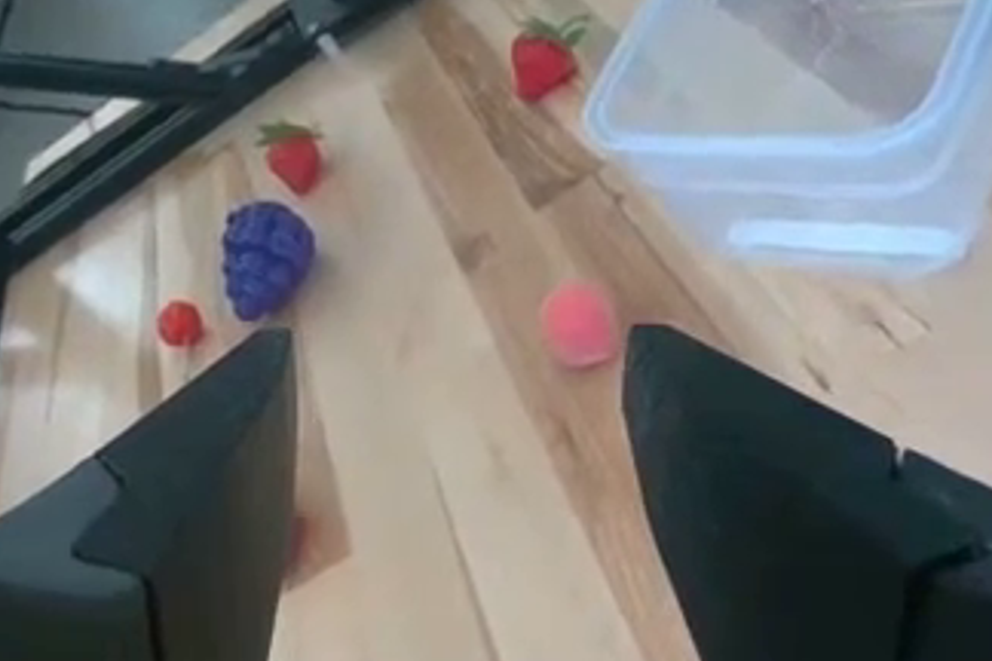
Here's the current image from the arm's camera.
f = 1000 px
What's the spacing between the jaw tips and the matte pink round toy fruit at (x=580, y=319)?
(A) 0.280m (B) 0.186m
A
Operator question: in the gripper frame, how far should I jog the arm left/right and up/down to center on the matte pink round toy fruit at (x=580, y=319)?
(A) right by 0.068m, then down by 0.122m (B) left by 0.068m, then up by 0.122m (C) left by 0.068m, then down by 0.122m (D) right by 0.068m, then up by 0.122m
A
